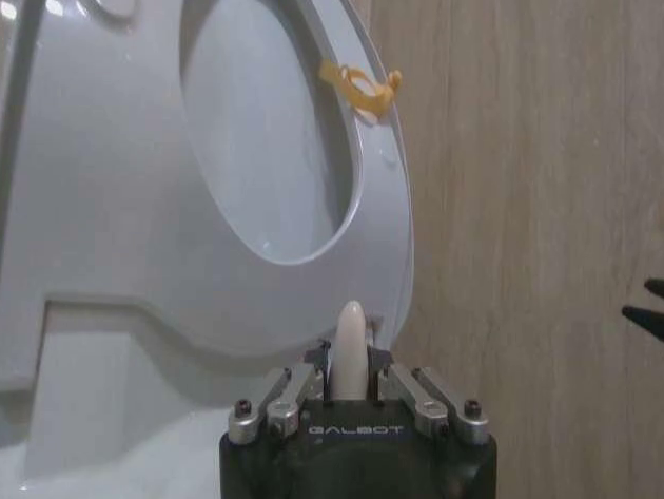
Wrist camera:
Which is the closer of the two, point (x=179, y=113) or point (x=662, y=390)?
point (x=179, y=113)

Which is the closer of the two, point (x=508, y=460) or point (x=374, y=265)?
point (x=374, y=265)

Which is the closer of the two, point (x=41, y=60) or point (x=235, y=62)?
point (x=41, y=60)

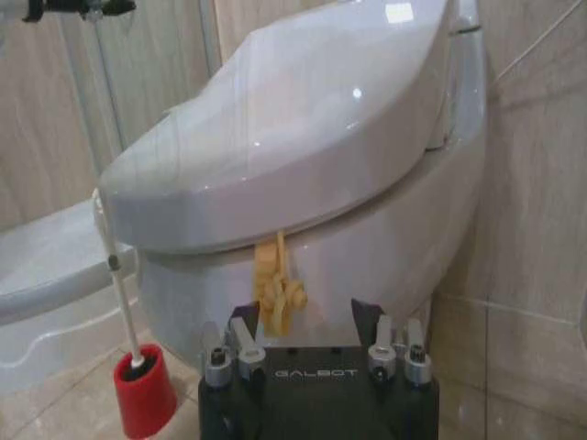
Which is the closer of the two, point (x=535, y=93) or point (x=97, y=357)?
point (x=535, y=93)

Which is the closer of the two, point (x=244, y=26) or point (x=521, y=160)?
point (x=521, y=160)

Which is the closer of the two, point (x=507, y=200) or point (x=137, y=356)?
point (x=137, y=356)

